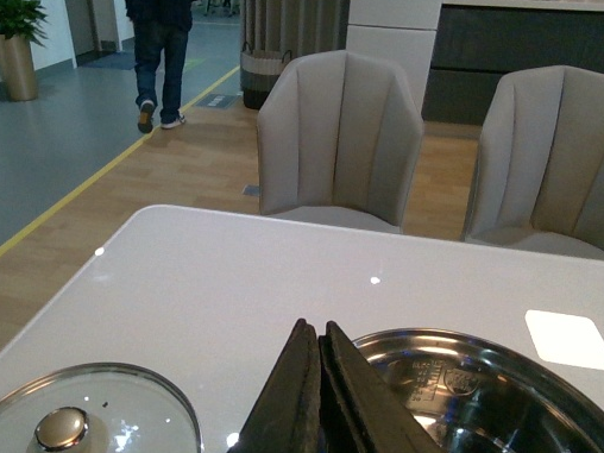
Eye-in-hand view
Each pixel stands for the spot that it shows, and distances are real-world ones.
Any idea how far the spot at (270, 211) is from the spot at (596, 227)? 94 cm
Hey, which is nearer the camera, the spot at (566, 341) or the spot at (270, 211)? the spot at (566, 341)
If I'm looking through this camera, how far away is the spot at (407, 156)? 134 cm
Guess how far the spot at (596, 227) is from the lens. 139 cm
